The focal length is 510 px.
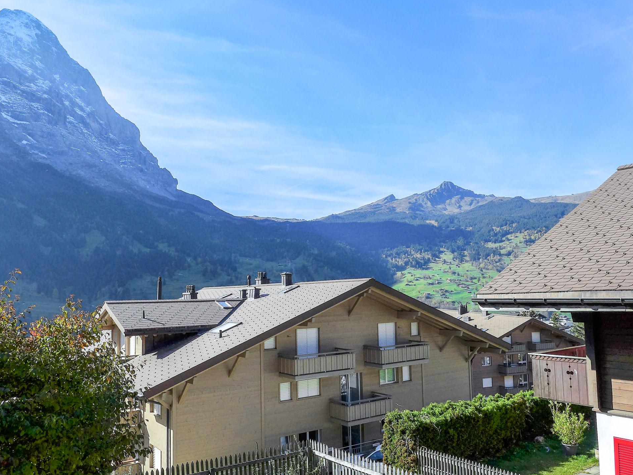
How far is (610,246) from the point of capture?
11402 mm

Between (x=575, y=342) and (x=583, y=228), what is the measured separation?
155ft

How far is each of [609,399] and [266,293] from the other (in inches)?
940

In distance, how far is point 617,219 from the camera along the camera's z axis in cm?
1243

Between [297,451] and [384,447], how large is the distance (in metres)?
4.25

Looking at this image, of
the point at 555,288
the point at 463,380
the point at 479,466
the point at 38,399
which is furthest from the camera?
the point at 463,380

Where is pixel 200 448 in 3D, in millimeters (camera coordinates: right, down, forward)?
(-4748, 8645, 20928)

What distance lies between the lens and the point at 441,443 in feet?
64.2

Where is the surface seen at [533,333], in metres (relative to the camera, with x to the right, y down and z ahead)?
(22.05, 9.78, 52.04)

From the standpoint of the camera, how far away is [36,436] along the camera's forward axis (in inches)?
304

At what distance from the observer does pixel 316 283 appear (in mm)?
28999

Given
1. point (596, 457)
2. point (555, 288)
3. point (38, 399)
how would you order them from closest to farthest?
point (38, 399) → point (555, 288) → point (596, 457)

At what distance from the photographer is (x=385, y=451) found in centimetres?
1964

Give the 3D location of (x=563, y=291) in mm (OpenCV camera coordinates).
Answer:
(5078, 1109, 10516)

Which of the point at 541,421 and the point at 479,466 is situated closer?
the point at 479,466

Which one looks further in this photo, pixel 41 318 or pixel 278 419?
pixel 278 419

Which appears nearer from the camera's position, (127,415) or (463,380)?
(127,415)

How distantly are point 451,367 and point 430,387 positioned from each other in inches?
79.4

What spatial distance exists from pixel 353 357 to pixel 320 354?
1.79m

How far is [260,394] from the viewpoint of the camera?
75.1ft

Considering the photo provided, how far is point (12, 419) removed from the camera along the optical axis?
24.3ft

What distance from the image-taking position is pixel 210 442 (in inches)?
833

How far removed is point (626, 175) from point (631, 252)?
509 centimetres
